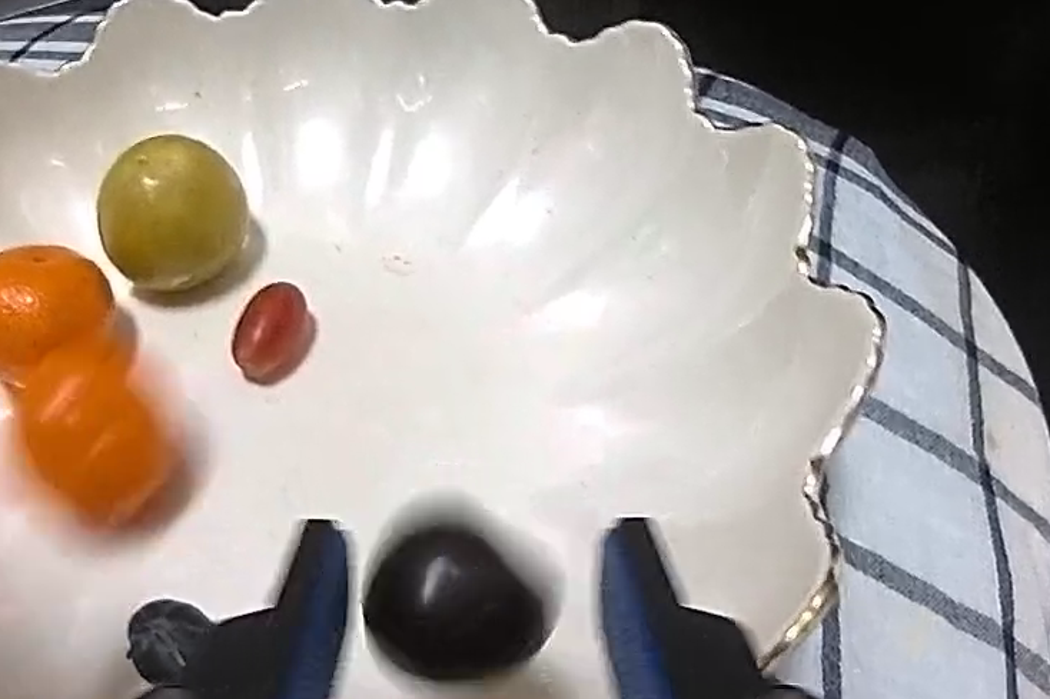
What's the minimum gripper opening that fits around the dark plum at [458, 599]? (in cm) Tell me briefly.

In reality, the dark plum at [458, 599] is 2.4 cm wide.

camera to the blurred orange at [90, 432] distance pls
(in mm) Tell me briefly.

The blurred orange at [90, 432] sits 193 mm from the camera.

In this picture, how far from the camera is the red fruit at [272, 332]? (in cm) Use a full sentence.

Measured from the camera, the red fruit at [272, 332] is 24.1 cm away.

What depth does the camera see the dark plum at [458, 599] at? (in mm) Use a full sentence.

The estimated depth of the dark plum at [458, 599] from the camera is 107 mm.

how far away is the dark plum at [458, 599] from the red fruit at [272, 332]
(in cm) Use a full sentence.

The real-world distance between the red fruit at [272, 332] and the dark plum at [458, 599] is approximately 14.7 cm.

